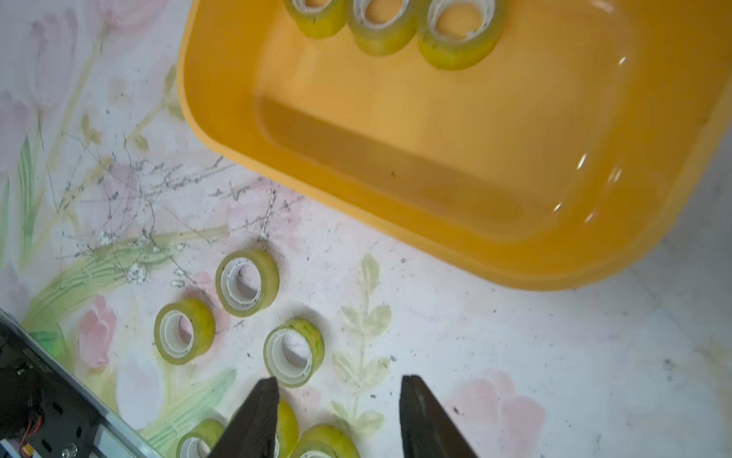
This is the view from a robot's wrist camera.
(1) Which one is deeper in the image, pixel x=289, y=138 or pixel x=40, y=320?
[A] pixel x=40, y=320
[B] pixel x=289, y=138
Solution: A
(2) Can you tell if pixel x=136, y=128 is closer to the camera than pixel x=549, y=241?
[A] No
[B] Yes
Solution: A
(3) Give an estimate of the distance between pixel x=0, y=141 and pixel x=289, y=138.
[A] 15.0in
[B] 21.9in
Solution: A
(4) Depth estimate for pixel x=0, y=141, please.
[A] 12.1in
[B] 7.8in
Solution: A
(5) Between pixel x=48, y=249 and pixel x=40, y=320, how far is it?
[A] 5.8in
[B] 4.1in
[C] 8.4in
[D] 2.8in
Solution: D
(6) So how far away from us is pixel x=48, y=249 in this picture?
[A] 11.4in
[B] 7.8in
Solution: A
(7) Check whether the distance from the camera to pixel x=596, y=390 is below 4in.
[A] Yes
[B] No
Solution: B
